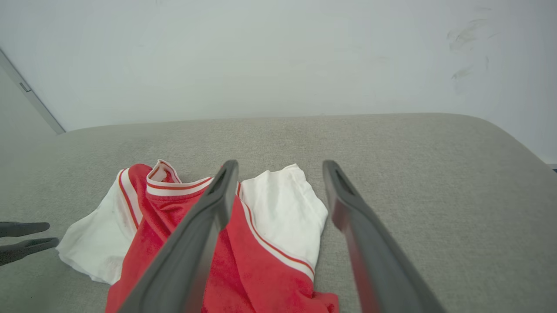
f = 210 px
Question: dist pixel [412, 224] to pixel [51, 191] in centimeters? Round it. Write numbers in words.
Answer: fifty-four centimetres

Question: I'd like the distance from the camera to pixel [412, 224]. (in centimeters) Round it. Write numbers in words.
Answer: twenty-three centimetres

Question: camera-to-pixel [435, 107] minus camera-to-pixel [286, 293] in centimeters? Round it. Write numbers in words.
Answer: forty-one centimetres

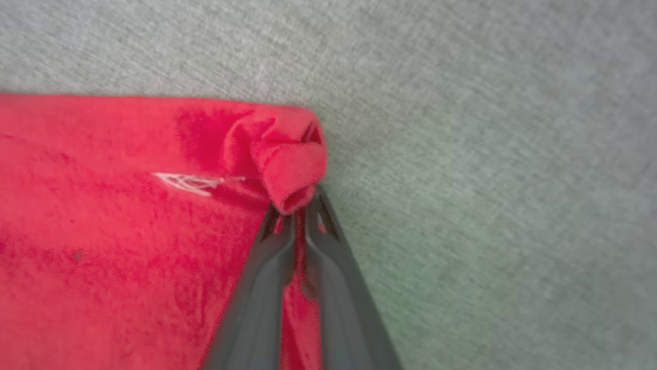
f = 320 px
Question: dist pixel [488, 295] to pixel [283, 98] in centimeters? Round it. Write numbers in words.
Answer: nine centimetres

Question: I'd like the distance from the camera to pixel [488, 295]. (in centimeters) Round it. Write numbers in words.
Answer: eleven centimetres

